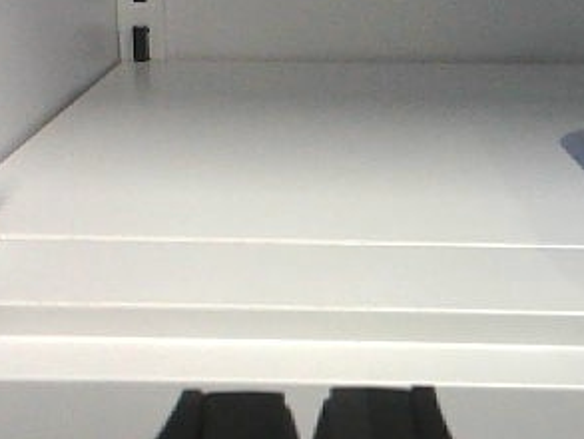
range to point <479, 246> - 332 mm.
distant one of point <60, 114>, point <429, 392> - Point <60, 114>.
camera range to point <569, 206> - 372 mm.
point <453, 82> depth value - 596 mm.
